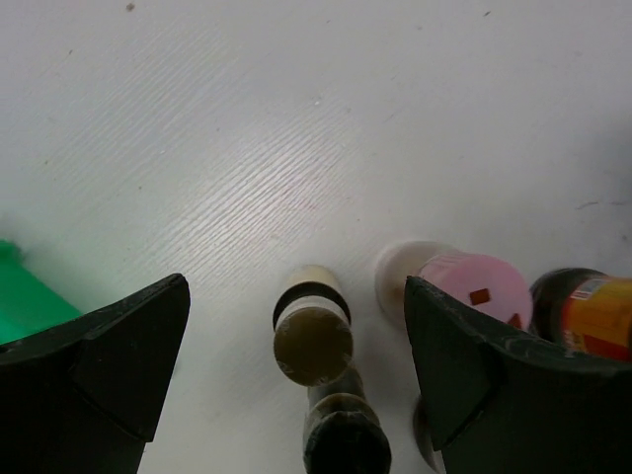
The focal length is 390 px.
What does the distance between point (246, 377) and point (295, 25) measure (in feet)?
0.863

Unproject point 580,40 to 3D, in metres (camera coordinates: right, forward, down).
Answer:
(0.203, 0.287, -0.149)

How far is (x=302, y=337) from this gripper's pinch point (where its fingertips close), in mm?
24

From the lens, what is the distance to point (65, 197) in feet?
0.932

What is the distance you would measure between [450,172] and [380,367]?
0.500 ft

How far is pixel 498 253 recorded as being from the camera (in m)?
0.284

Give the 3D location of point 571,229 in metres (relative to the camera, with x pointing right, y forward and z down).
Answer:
(0.194, 0.284, -0.008)

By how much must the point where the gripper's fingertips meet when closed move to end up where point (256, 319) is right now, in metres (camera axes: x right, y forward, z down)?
(-0.033, 0.133, 0.041)

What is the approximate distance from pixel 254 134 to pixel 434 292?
0.677 ft

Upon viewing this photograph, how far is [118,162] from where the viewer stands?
28.5cm

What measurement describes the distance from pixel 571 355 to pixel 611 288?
19.0 centimetres

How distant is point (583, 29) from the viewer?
0.287m

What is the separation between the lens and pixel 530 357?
6.9 cm

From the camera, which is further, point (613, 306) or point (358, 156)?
point (358, 156)

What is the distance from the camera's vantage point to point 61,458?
0.256ft

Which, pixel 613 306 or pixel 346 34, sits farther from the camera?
pixel 346 34

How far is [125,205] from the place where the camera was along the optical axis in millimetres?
284

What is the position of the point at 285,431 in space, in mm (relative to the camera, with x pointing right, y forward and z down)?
(-17, 281, 139)

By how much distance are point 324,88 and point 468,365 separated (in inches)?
9.68

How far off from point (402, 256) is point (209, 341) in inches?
5.93

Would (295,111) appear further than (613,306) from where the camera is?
Yes

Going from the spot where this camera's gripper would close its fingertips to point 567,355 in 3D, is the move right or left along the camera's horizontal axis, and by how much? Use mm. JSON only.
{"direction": "right", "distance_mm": 55}

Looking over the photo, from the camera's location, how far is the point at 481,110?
28.6 cm

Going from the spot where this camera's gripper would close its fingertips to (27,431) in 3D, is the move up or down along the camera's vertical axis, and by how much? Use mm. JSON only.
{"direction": "down", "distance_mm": 17}

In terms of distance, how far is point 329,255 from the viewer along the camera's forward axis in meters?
0.284
